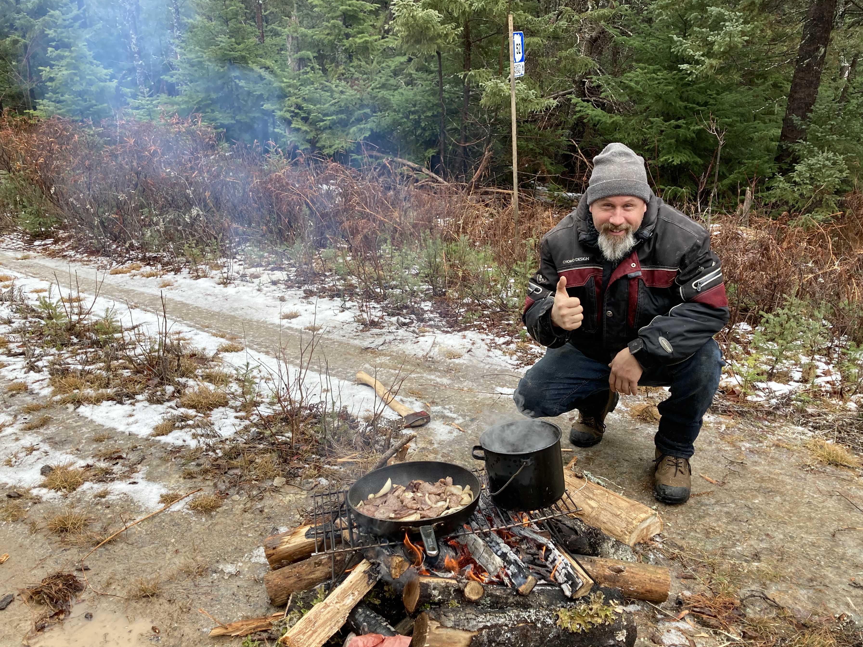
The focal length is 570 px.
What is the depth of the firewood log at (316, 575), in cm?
238.1
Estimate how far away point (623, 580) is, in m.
2.404
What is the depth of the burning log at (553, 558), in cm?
219.7
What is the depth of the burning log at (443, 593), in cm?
206.8
